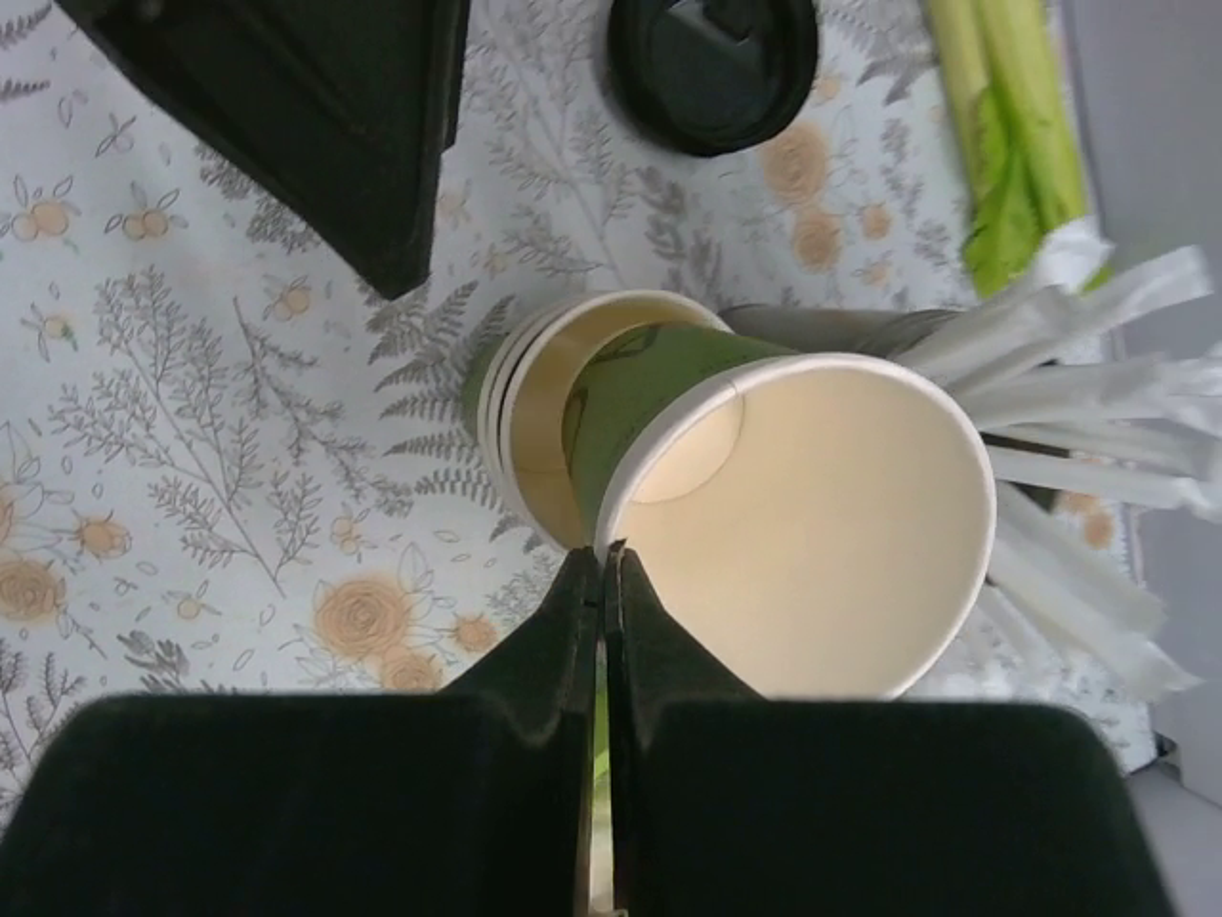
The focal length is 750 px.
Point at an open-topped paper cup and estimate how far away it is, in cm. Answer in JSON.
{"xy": [821, 562], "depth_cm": 18.3}
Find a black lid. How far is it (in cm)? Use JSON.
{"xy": [715, 75], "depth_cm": 33.2}
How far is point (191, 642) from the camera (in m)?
0.346
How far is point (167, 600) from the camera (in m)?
0.339
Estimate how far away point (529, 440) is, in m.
0.216
